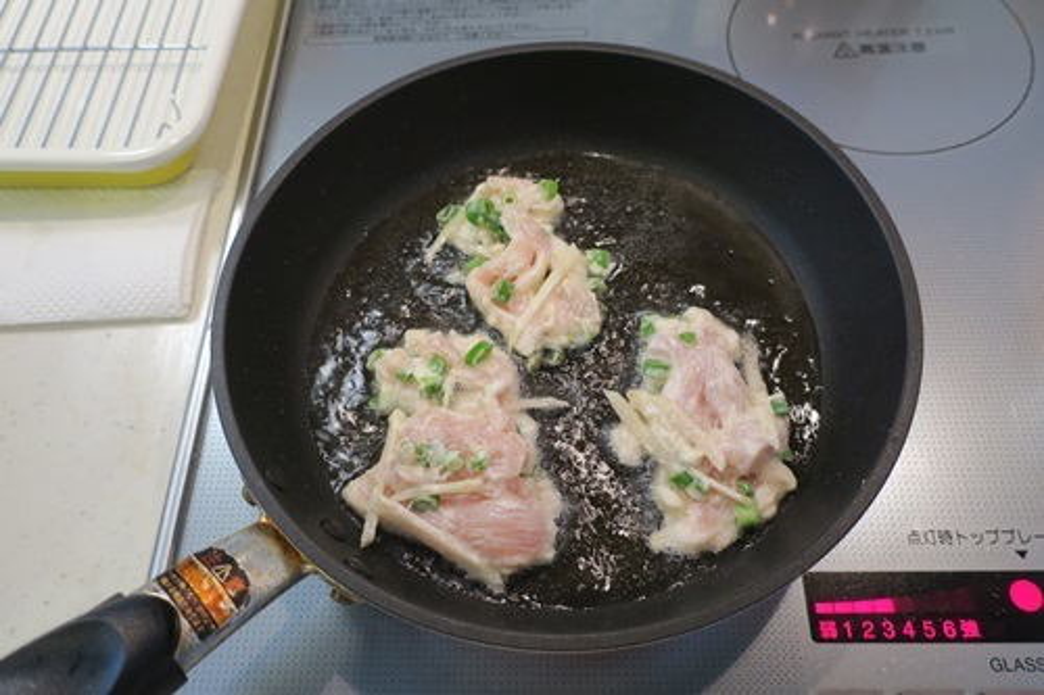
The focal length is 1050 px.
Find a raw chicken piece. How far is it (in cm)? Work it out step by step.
Position in the image: (458, 458)
Edge pixels: (414, 330), (502, 589)
Size in the image = √((502 − 414)² + (589 − 330)²) = 274 px
Real size ≈ 9.5 cm
Depth = focal length × real size ÷ size in the image = 1050 × 9.5 ÷ 274 = 36.4 cm
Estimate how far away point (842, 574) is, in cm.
36.4
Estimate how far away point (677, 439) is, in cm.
36.8
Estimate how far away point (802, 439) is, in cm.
38.1
